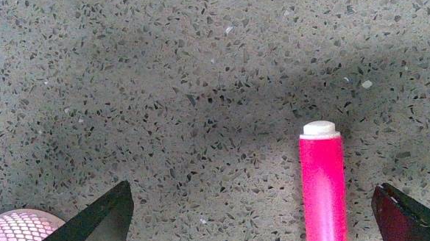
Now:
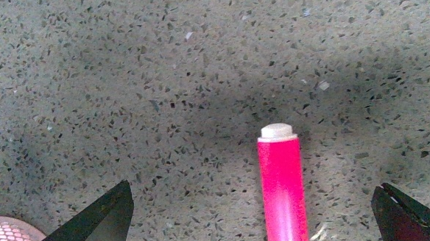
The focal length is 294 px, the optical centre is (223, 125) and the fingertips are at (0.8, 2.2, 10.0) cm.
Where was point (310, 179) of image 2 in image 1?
[349, 177]
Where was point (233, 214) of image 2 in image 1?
[270, 211]
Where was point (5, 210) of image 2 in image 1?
[33, 202]
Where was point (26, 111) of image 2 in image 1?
[57, 103]
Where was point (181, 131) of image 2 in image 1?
[218, 127]
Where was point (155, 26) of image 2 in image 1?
[194, 19]
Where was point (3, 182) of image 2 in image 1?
[31, 174]
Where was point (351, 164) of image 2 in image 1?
[392, 163]
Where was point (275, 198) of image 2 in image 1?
[317, 196]
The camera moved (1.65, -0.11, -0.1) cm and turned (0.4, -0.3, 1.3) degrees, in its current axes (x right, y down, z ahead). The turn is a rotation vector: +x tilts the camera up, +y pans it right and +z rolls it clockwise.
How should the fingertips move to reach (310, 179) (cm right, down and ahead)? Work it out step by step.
Match in image 1: (349, 177)
Lens distortion: small
With the camera's turn undone = (349, 177) rotated by (-0.4, 0.3, -1.3) degrees = (352, 176)
Shift in x = 352 - 310 = 42 px
Pixels from centre = 352 - 223 = 129 px
Depth = (focal length * move right - pixels from centre * move ahead) / shift = (294 * 1.65 - 129 * (-0.1)) / 42 = (485.1 - (-12.9)) / 42 = 498 / 42 = 11.9 cm
Right of the camera = (x - centre x) * depth / focal length = (310 - 223) * 11.9 / 294 = 3.5 cm
Down from the camera = (y - centre y) * depth / focal length = (179 - 125) * 11.9 / 294 = 2.2 cm
Offset = (right, down, depth) - fingertips = (3.5, 2.2, 11.9) - (0.8, 2.2, 10.0) = (2.7, 0.0, 1.9) cm
Between the fingers? no
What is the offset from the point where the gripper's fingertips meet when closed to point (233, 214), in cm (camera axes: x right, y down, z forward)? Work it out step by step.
Match in image 1: (270, 211)
Lens distortion: small
With the camera's turn undone = (270, 211) rotated by (-0.4, 0.3, -1.3) degrees = (274, 212)
Shift in x = 274 - 233 = 41 px
Pixels from centre = 274 - 223 = 51 px
Depth = (focal length * move right - pixels from centre * move ahead) / shift = (294 * 1.65 - 51 * (-0.1)) / 41 = (485.1 - (-5.1)) / 41 = 490.2 / 41 = 12.0 cm
Right of the camera = (x - centre x) * depth / focal length = (233 - 223) * 12.0 / 294 = 0.4 cm
Down from the camera = (y - centre y) * depth / focal length = (214 - 125) * 12.0 / 294 = 3.6 cm
Offset = (right, down, depth) - fingertips = (0.4, 3.6, 12.0) - (0.8, 2.2, 10.0) = (-0.4, 1.4, 2.0) cm
Between the fingers? no
